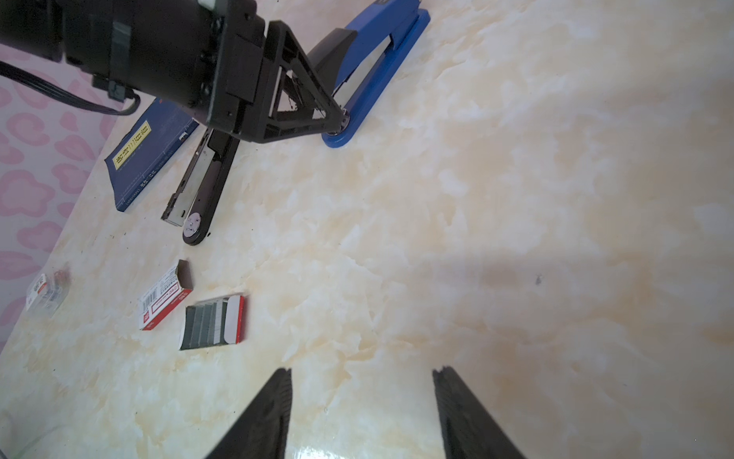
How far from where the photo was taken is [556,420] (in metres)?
0.13

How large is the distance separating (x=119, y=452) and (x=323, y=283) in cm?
26.2

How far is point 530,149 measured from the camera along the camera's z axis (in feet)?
0.59

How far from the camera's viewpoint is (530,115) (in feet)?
0.62

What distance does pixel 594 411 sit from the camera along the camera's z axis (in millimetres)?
127

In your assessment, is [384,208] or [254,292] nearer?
[384,208]

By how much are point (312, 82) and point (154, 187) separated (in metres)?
0.36

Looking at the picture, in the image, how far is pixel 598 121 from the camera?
0.17 metres

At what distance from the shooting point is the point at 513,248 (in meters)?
0.17

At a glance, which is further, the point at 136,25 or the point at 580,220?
the point at 580,220

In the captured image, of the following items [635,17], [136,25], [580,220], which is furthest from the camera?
[635,17]

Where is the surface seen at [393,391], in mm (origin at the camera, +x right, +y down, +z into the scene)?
(16, 96, 167)

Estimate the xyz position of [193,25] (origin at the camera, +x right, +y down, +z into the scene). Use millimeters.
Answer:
(-92, -101, 138)

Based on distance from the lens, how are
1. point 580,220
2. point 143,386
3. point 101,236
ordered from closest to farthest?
point 580,220, point 143,386, point 101,236

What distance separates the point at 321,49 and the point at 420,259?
0.562 ft

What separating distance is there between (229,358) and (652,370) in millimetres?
278

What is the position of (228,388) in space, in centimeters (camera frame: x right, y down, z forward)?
(-11.7, 12.6, 22.0)

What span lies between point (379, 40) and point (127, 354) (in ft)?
1.33

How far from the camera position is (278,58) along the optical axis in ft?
0.51

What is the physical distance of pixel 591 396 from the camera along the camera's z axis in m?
0.13

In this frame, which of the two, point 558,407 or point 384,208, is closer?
point 558,407

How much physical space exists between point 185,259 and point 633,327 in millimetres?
384

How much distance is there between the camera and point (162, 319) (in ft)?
0.94
